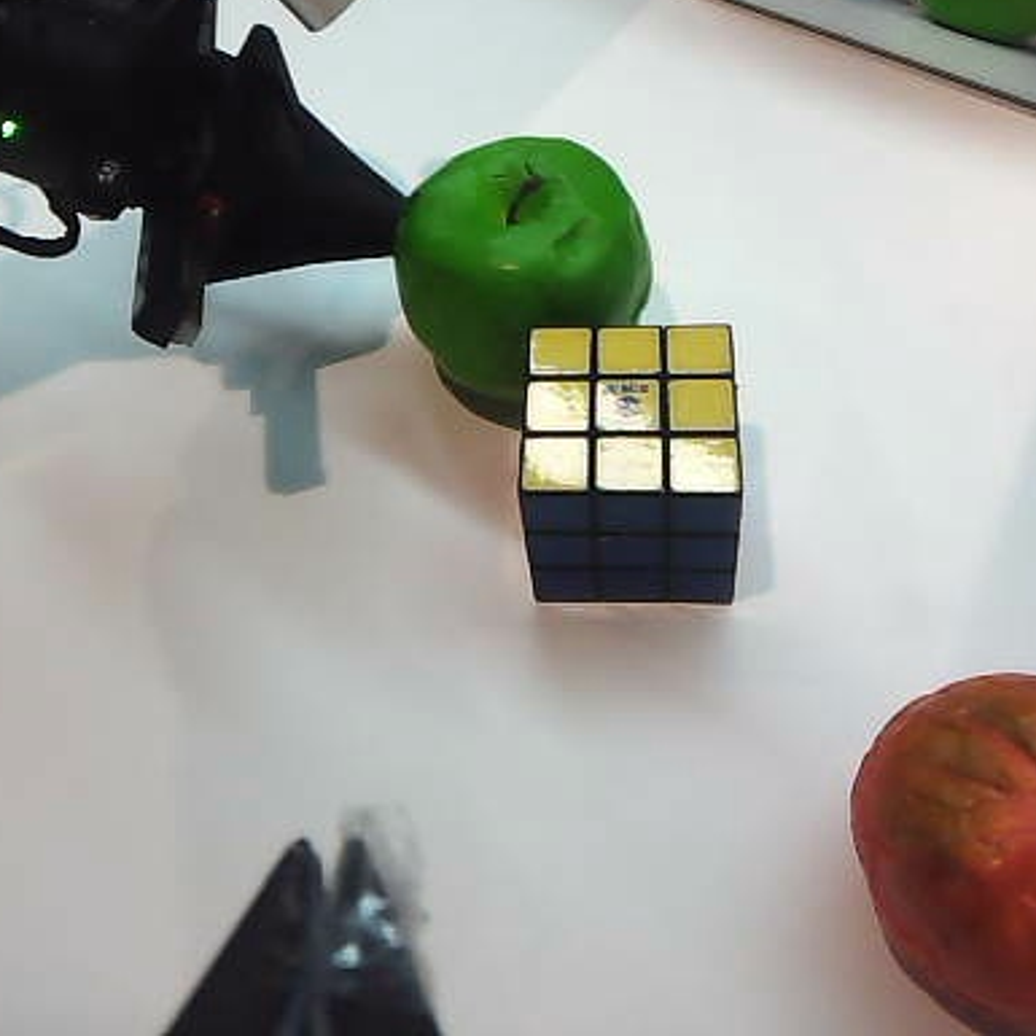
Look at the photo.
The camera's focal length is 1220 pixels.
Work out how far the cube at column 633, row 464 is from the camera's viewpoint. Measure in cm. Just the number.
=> 31.5
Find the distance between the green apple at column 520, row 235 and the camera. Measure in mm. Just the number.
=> 359
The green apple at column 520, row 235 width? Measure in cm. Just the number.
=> 7.7
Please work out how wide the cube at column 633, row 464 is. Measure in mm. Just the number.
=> 56
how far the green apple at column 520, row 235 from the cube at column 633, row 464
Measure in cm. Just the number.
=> 8.2
